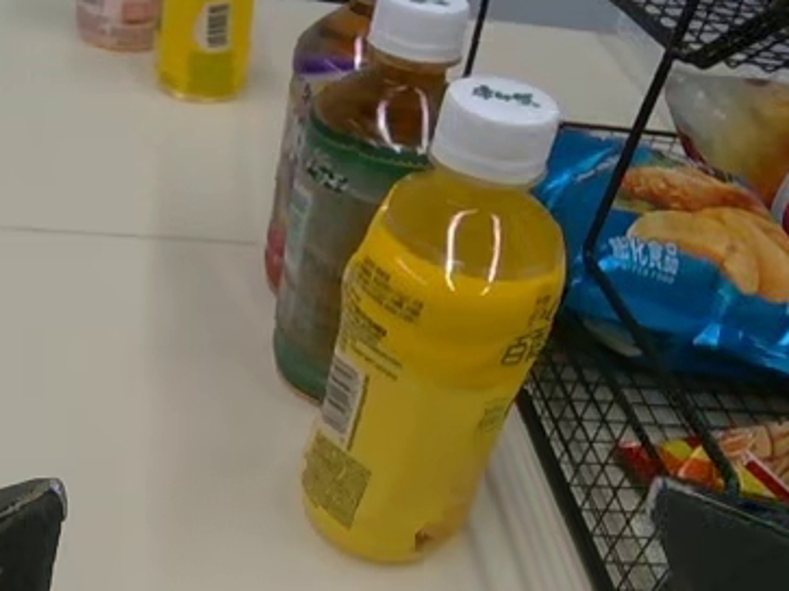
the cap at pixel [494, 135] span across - 30 mm.
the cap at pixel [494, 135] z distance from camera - 213 mm.
